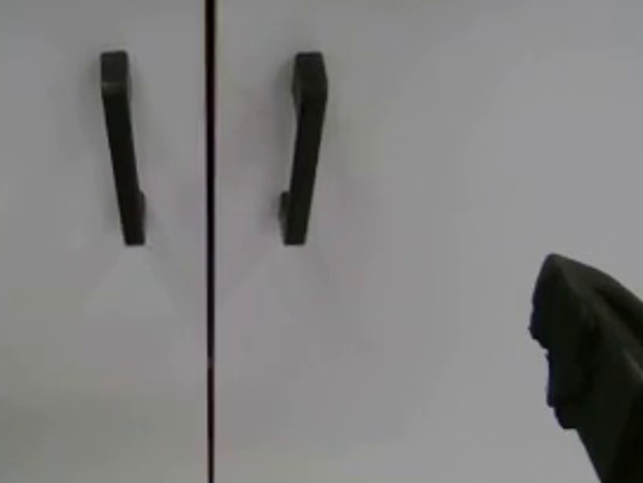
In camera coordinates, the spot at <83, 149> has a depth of 34 centimetres.
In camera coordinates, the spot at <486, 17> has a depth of 32 centimetres.
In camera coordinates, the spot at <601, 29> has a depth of 34 centimetres.
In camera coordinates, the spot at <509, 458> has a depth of 62 centimetres.
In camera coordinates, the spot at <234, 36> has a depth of 31 centimetres.
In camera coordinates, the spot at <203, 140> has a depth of 34 centimetres.
